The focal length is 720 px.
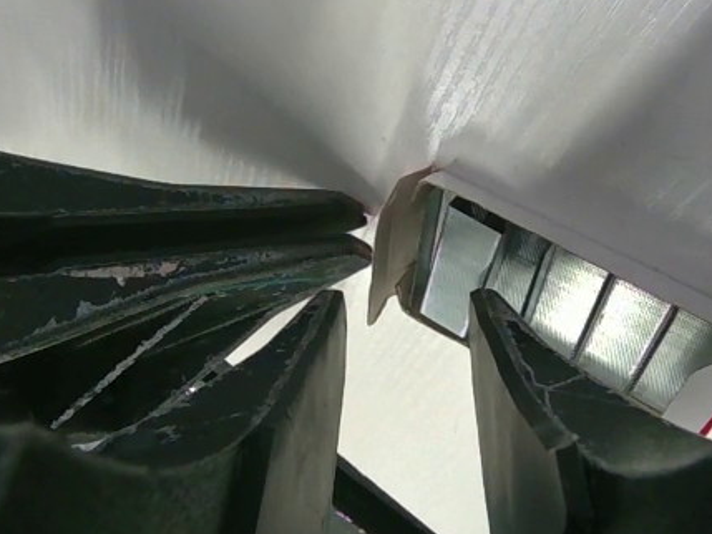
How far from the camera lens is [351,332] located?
20.9 centimetres

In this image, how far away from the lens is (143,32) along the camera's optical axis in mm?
176

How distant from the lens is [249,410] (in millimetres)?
86

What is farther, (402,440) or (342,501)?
(342,501)

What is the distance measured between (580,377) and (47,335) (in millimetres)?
93

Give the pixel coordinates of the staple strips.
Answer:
[585, 302]

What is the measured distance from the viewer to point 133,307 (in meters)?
0.140

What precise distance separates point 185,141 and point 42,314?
76 millimetres

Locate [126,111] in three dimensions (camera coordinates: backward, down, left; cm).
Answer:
(-20.4, -4.4, 6.4)

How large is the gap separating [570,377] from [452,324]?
0.234 ft

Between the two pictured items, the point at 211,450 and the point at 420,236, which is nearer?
the point at 211,450

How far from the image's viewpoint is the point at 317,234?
160 millimetres

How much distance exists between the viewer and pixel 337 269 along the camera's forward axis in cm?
16.2

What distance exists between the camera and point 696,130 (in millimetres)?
106

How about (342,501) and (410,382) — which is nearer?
(410,382)

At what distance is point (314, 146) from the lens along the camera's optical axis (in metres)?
0.165

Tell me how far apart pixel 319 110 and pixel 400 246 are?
0.114ft

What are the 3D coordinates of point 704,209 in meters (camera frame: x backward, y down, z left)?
(-0.114, -0.009, -0.058)
